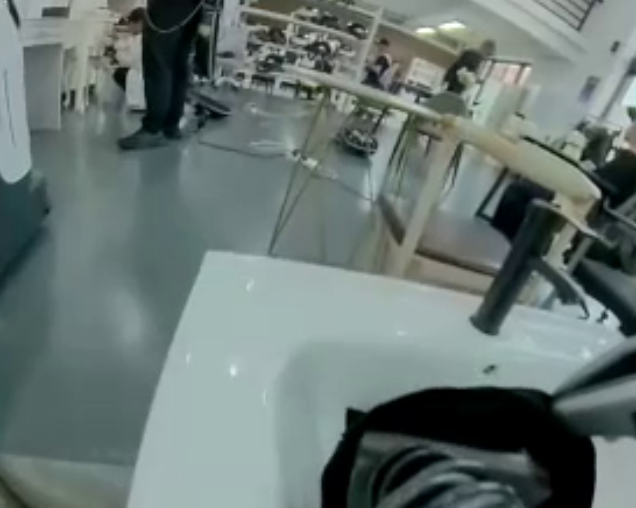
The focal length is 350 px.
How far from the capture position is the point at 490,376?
1.287 feet

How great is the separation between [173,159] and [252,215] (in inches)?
32.34

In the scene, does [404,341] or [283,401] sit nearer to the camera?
[283,401]

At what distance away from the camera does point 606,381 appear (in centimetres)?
18.1

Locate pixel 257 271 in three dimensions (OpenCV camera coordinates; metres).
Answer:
(-0.069, 0.019, 0.427)

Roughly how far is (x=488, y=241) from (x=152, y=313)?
3.367 ft

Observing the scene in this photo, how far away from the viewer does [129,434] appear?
0.781 meters

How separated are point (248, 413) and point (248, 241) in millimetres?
1340

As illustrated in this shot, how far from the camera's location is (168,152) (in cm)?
234.4

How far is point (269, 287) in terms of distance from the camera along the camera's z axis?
1.332 feet

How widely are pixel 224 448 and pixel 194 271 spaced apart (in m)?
1.169

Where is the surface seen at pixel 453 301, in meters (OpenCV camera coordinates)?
(0.182, 0.060, 0.460)

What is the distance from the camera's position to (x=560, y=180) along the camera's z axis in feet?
1.895

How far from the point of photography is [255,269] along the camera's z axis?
0.430 m

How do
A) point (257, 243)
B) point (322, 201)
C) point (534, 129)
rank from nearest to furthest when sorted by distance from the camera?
point (257, 243)
point (322, 201)
point (534, 129)

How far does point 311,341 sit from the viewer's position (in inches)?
13.78

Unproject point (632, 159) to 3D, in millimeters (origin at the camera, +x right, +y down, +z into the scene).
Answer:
(1416, -574, 1305)

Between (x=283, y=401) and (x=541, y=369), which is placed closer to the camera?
(x=283, y=401)

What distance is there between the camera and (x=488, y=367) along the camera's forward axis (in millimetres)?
388

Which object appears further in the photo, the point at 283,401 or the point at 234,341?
the point at 234,341

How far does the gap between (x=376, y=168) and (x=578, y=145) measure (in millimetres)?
1611

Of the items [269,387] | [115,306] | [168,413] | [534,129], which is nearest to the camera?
[168,413]

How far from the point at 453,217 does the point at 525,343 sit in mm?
634
